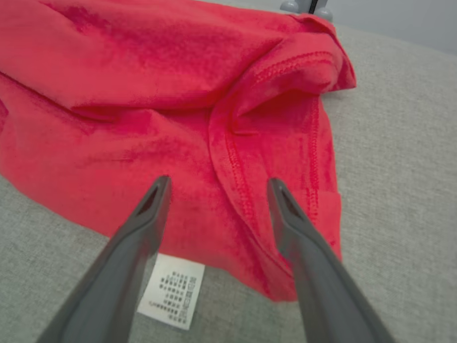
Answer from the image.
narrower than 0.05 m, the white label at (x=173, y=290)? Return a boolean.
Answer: True
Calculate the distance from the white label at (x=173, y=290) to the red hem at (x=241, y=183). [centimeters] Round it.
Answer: 6 cm.
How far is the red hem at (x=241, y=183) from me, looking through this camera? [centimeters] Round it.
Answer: 14 cm.
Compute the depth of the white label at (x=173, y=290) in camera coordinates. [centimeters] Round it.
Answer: 12 cm.
